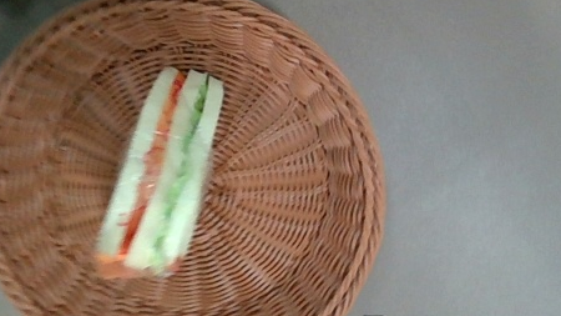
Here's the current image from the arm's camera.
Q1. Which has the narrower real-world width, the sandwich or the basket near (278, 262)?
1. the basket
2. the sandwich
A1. 2.

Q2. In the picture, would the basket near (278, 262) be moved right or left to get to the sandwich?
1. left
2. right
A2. 1.

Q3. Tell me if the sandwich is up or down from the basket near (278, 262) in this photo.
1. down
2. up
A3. 2.

